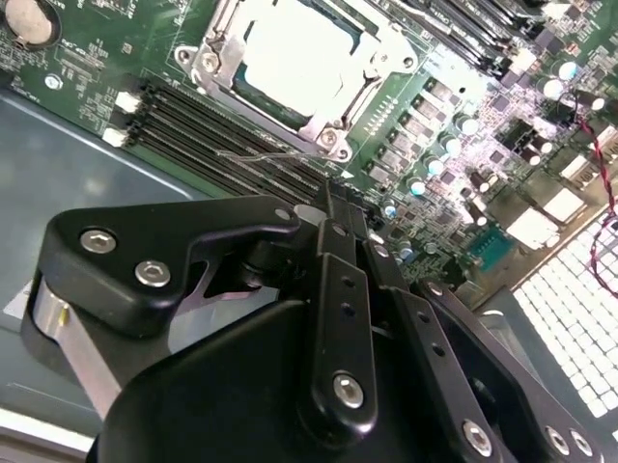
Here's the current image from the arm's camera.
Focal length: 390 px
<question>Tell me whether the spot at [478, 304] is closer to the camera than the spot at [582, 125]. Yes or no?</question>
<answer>No</answer>
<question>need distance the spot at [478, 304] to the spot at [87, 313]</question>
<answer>About 21.5 centimeters</answer>
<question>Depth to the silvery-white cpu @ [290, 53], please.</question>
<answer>About 17.8 centimeters</answer>
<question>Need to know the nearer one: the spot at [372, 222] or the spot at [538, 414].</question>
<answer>The spot at [538, 414]</answer>
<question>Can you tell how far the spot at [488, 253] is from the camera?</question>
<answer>About 23.4 centimeters</answer>
